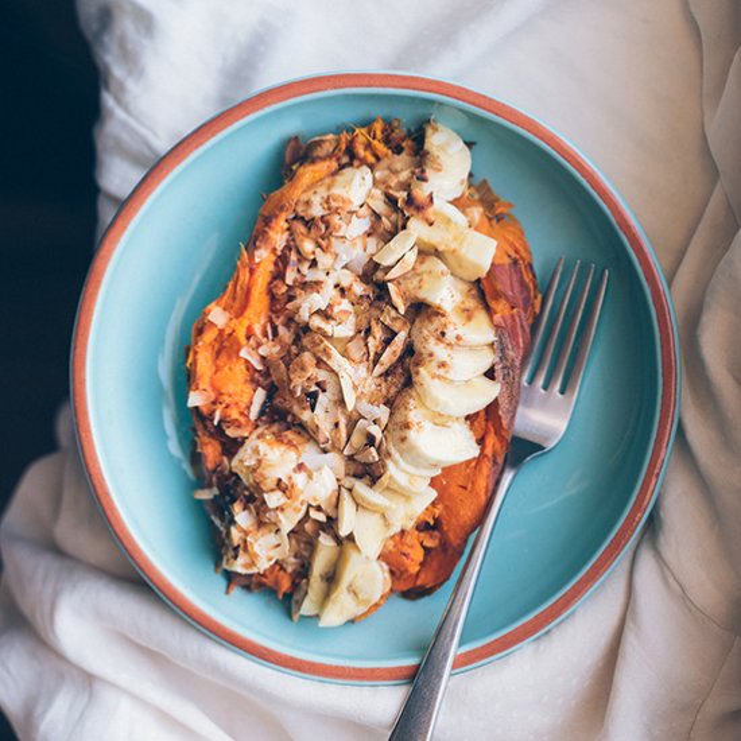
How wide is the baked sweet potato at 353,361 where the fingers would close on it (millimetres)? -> 113 mm
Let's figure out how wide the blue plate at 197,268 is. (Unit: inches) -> 8.5 in
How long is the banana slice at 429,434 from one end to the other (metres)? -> 0.032 m
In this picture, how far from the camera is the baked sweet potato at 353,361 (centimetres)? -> 45.7 cm
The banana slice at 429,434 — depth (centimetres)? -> 44.8 cm
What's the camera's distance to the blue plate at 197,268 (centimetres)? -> 48.5 cm
